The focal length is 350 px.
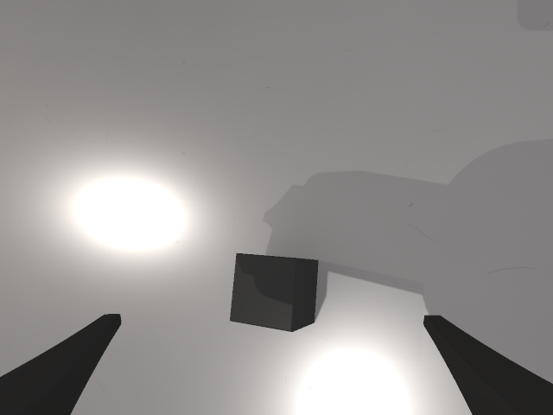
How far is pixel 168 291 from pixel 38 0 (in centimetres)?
35.2

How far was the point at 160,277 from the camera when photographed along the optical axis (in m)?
0.238

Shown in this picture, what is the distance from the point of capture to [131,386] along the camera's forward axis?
0.763ft

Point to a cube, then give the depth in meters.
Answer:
(274, 291), 0.166 meters

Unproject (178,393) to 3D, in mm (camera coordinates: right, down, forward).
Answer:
(-61, 116, 217)

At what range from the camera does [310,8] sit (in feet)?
0.734

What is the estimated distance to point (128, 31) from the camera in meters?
0.296

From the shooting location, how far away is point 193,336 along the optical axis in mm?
219

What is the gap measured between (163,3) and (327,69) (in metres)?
0.164

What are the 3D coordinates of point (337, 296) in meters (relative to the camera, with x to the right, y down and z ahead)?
(0.033, 0.047, 0.186)

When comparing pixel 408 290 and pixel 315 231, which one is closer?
pixel 408 290

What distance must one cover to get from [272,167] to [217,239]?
59 millimetres

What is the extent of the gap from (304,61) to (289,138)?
1.99 inches

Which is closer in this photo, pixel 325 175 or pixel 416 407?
pixel 416 407

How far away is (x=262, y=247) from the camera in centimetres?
21.0

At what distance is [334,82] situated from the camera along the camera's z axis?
20.8 cm

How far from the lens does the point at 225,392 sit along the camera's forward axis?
20.4cm

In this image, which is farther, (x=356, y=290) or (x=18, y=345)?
(x=18, y=345)
